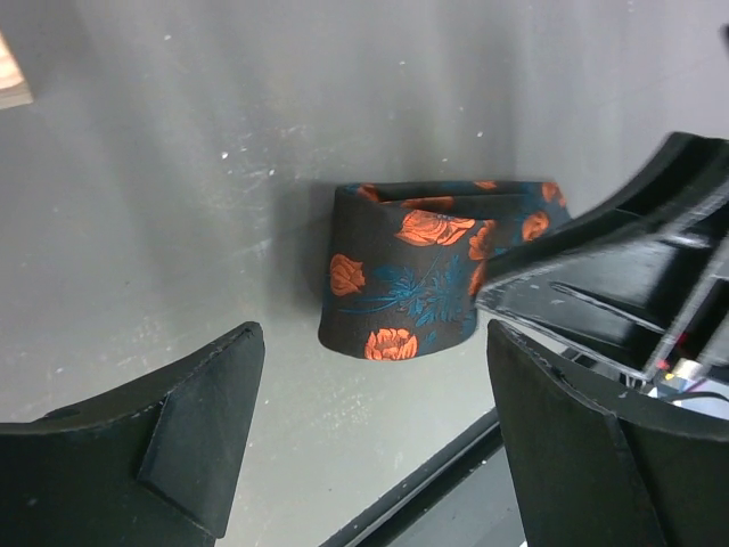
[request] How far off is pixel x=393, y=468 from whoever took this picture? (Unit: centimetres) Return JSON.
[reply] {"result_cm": 28.4}
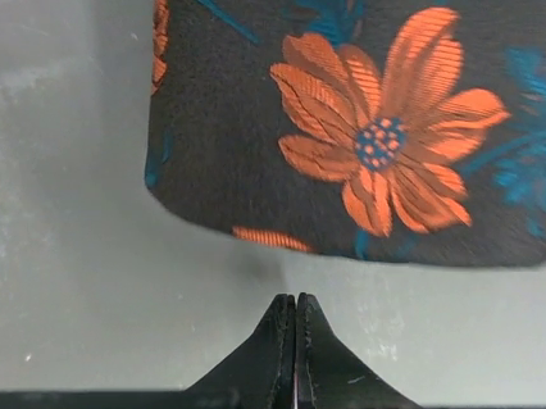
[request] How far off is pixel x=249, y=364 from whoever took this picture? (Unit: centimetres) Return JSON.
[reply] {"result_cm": 9.0}
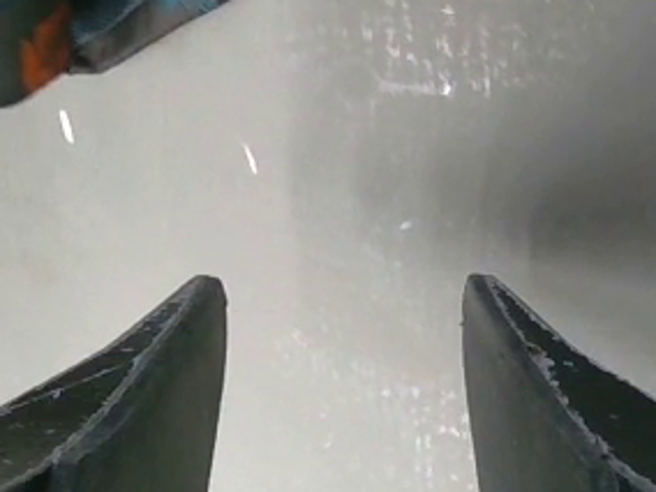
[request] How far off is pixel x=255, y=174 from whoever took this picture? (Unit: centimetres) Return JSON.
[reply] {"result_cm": 18.6}
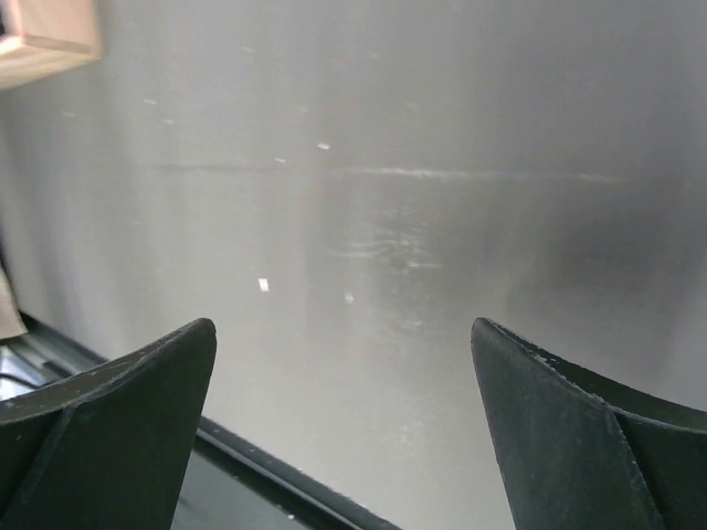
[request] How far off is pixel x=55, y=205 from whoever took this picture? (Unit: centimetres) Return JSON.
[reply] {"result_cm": 41.3}
